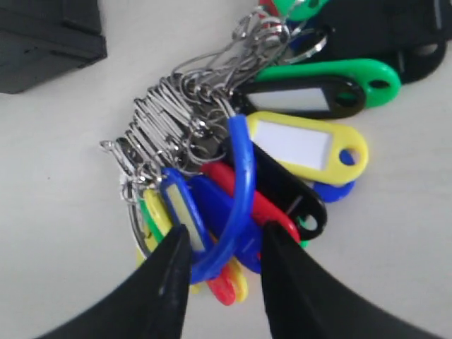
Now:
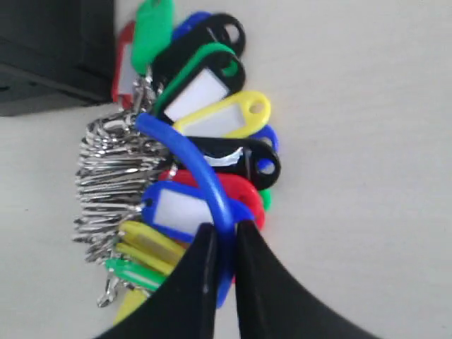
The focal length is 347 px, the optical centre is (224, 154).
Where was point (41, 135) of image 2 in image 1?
[51, 105]
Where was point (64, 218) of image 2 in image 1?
[84, 179]
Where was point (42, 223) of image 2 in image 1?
[66, 187]
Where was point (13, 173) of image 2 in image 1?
[34, 146]
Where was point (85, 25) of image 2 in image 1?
out of view
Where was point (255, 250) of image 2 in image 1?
on the gripper
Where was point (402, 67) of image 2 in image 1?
out of view
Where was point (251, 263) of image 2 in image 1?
on the gripper
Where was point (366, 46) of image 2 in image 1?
out of view
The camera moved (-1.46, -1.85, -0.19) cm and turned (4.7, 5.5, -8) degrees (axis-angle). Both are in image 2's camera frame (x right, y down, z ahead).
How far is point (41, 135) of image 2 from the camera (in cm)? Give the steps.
In image 1: (51, 105)
Lens distortion: small
Corrected for the turn = (51, 105) rotated by (-4.7, -5.5, 8) degrees = (17, 105)
Disparity in y = 105 - 135 = -30 px
Pixels from centre = 105 - 154 = -49 px
Depth = (focal length × move down - pixels from centre × move ahead) / disparity = (347 × (-1.85) - (-49) × (-0.19)) / (-30) = (-641.95 - 9.31) / (-30) = -651.26 / (-30) = 21.7 cm
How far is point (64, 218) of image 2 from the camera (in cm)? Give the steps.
In image 1: (84, 179)
Lens distortion: small
Corrected for the turn = (84, 179) rotated by (-4.7, -5.5, 8) degrees = (38, 186)
Disparity in y = 186 - 218 = -32 px
Pixels from centre = 186 - 154 = 32 px
Depth = (focal length × move down - pixels from centre × move ahead) / disparity = (347 × (-1.85) - 32 × (-0.19)) / (-32) = (-641.95 - (-6.08)) / (-32) = -635.87 / (-32) = 19.9 cm
